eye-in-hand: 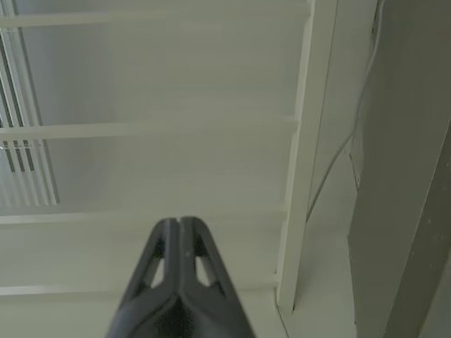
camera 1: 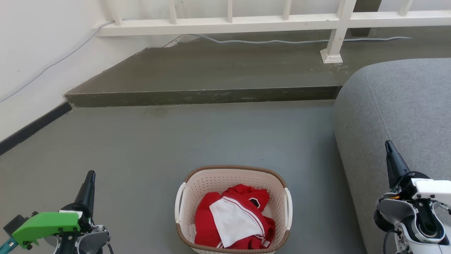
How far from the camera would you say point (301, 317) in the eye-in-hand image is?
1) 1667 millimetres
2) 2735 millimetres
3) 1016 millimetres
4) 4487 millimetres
3
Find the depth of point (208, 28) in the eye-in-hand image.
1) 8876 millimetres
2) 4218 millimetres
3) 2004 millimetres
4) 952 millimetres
4
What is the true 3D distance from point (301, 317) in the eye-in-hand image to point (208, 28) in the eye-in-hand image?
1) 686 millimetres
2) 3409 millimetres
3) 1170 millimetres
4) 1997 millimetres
1
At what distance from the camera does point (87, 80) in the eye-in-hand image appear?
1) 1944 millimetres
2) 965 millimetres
2
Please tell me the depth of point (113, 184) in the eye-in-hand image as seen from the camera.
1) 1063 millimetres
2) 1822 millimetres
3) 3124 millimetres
1
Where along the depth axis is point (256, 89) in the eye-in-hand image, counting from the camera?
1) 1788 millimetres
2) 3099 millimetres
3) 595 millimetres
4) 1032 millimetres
4
